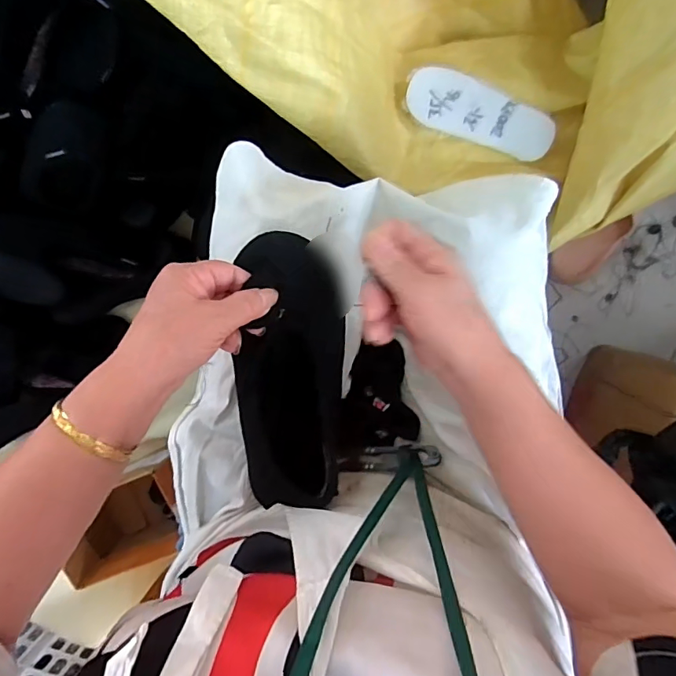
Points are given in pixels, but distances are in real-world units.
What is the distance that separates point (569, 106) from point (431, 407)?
440 mm

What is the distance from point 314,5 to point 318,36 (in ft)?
0.104

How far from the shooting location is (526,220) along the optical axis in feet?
1.317

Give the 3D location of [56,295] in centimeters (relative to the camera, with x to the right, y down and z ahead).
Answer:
(-46.4, -7.0, 77.0)

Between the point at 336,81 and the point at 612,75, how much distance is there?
0.306 metres

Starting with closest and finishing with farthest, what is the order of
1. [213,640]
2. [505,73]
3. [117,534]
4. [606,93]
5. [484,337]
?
[213,640], [484,337], [606,93], [505,73], [117,534]

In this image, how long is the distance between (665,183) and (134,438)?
599 mm

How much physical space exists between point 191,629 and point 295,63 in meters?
0.530

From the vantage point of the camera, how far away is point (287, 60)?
0.516 meters

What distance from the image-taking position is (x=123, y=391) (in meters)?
0.300

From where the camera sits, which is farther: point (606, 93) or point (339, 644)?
point (606, 93)

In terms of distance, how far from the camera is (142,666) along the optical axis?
0.676 feet

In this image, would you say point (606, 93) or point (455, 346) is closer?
point (455, 346)

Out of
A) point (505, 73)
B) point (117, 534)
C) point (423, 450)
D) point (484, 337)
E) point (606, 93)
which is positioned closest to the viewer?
point (484, 337)

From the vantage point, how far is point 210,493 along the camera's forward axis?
0.445m

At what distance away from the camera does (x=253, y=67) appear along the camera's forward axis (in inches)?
20.37

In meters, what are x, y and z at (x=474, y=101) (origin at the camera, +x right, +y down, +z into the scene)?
(0.177, -0.310, 0.615)

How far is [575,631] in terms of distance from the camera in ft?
1.113

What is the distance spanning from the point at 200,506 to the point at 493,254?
346mm

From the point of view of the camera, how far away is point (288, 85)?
529mm

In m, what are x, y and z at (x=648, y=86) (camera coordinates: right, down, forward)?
(0.323, -0.263, 0.495)

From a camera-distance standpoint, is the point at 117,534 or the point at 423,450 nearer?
the point at 423,450

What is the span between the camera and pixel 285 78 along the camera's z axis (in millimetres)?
525
